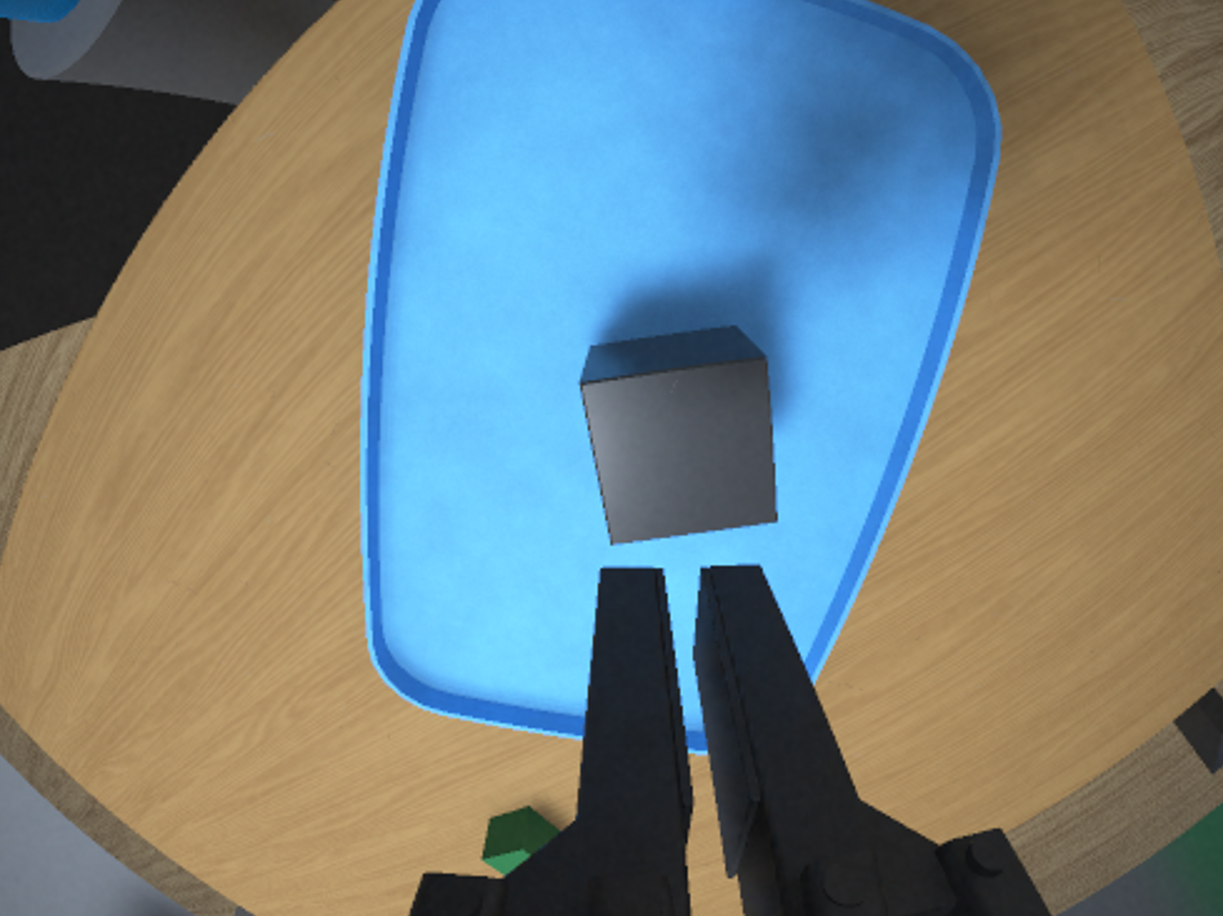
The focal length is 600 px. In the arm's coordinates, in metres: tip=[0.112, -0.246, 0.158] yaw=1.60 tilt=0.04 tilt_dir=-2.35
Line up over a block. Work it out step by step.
Block: at (681, 434)
Spot straight below the gripper: (659, 452)
Gap right in the image ~ 0.005 m
Gap up in the image ~ 0.005 m
Image right, in the arm's axes = (cos(yaw), sin(yaw)) = (cos(1.60), sin(1.60)) = (-0.029, 1.000)
Image up, in the arm's axes = (-sin(yaw), cos(yaw)) = (-1.000, -0.029)
Move = gap right * image right + gap up * image up = 0.005 * (-0.029, 1.000) + 0.005 * (-1.000, -0.029) = (-0.005, 0.005) m
Goal = tip + move = (0.112, -0.246) + (-0.005, 0.005) = (0.107, -0.241) m
Distance to move = sqrt((-0.005)**2 + 0.005**2) = 0.007 m
Lined up before moving (within 0.02 m)? 0.007 < 0.02, so yes
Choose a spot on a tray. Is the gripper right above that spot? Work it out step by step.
Tray: at (634, 216)
Spot straight below the gripper: (659, 452)
Gap right in the image ~ -0.006 m
Gap up in the image ~ 0.060 m
Image right, in the arm's axes = (cos(yaw), sin(yaw)) = (cos(1.60), sin(1.60)) = (-0.029, 1.000)
Image up, in the arm's axes = (-sin(yaw), cos(yaw)) = (-1.000, -0.029)
Move = gap right * image right + gap up * image up = -0.006 * (-0.029, 1.000) + 0.060 * (-1.000, -0.029) = (-0.060, -0.008) m
Goal = tip + move = (0.112, -0.246) + (-0.060, -0.008) = (0.052, -0.254) m
Distance to move = sqrt((-0.060)**2 + (-0.008)**2) = 0.061 m
Lined up (within 0.02 m)? 0.061 >= 0.02, so no
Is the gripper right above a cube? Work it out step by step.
Cube: at (516, 837)
Spot straight below the gripper: (659, 452)
Gap right in the image ~ -0.069 m
Gap up in the image ~ -0.233 m
Image right, in the arm's axes = (cos(yaw), sin(yaw)) = (cos(1.60), sin(1.60)) = (-0.029, 1.000)
Image up, in the arm's axes = (-sin(yaw), cos(yaw)) = (-1.000, -0.029)
Move = gap right * image right + gap up * image up = -0.069 * (-0.029, 1.000) + (-0.233) * (-1.000, -0.029) = (0.235, -0.062) m
Goal = tip + move = (0.112, -0.246) + (0.235, -0.062) = (0.347, -0.308) m
Distance to move = sqrt(0.235**2 + (-0.062)**2) = 0.243 m
Lined up (within 0.02 m)? 0.243 >= 0.02, so no
